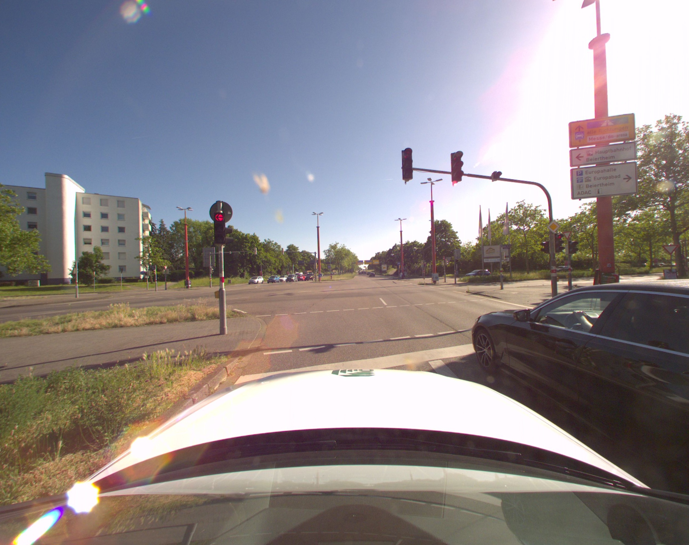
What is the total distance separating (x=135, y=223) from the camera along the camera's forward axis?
56.7 meters

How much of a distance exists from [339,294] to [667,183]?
2908 cm

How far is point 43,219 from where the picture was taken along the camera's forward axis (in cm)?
4968

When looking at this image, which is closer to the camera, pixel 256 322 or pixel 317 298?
pixel 256 322

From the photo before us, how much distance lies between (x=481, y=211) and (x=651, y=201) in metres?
15.0

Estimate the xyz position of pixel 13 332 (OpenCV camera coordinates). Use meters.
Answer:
(-10.18, 1.84, 7.82)

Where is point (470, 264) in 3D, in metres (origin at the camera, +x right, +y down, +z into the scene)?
(31.21, -1.77, 66.57)

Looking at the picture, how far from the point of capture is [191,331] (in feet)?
23.9

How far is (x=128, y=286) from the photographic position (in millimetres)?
47040

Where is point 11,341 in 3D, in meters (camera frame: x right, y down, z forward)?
(-9.13, 1.88, 6.97)

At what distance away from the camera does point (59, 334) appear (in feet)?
24.9

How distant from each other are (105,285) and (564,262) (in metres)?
109

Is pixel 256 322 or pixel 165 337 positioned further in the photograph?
pixel 256 322

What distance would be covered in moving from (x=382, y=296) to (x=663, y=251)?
2168 centimetres

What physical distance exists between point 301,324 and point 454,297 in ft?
33.9

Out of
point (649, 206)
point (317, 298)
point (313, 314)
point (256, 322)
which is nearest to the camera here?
point (256, 322)

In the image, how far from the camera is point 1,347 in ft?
20.7

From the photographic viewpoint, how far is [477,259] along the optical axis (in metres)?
68.7

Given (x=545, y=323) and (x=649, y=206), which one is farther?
(x=649, y=206)

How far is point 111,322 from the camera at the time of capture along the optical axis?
28.4 feet

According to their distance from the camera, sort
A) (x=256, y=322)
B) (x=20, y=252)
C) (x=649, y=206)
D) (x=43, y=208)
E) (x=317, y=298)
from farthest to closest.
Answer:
1. (x=43, y=208)
2. (x=20, y=252)
3. (x=649, y=206)
4. (x=317, y=298)
5. (x=256, y=322)

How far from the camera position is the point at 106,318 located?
344 inches

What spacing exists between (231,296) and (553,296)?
775 inches
